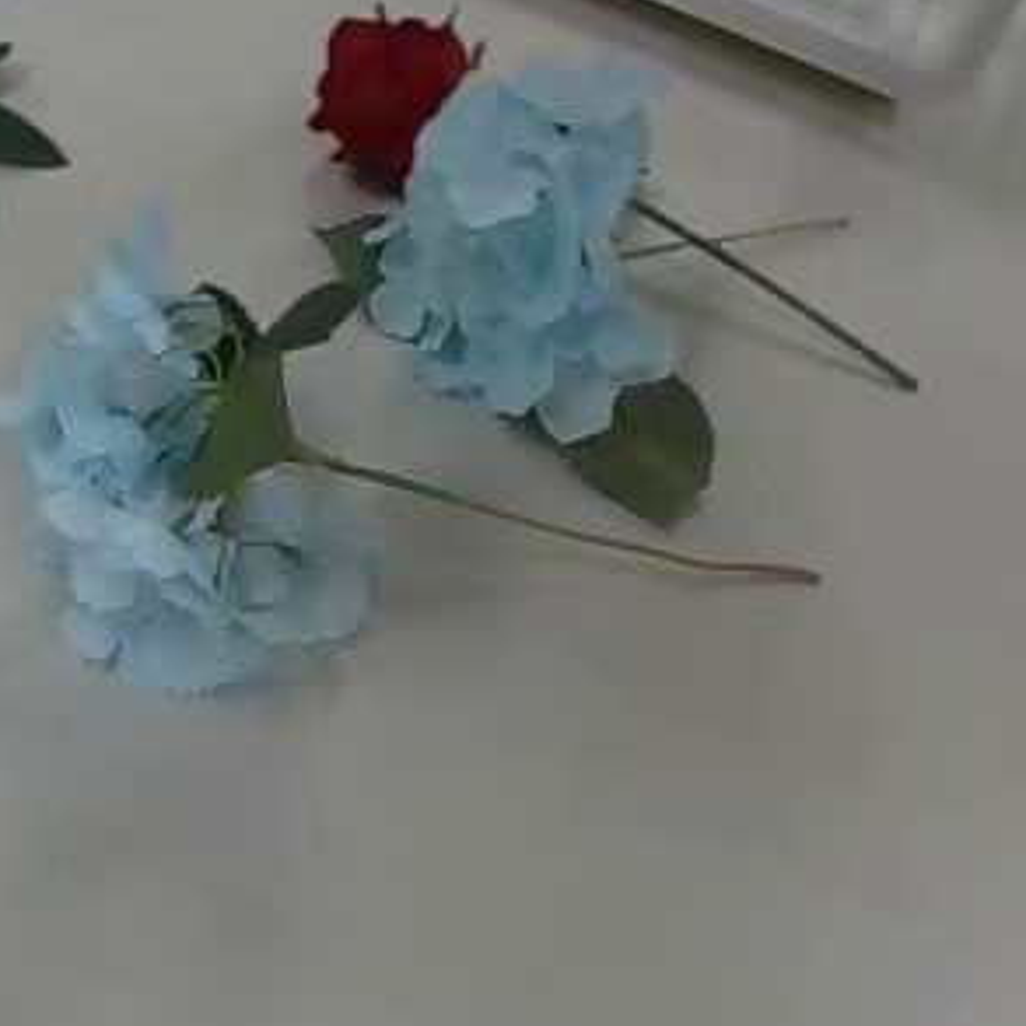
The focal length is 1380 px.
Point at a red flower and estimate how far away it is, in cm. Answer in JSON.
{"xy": [379, 89], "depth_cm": 61.4}
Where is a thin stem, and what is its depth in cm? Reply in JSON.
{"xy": [775, 285], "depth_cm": 67.1}
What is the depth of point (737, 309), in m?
0.656
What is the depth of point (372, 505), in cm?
53.1
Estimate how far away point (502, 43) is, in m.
0.763
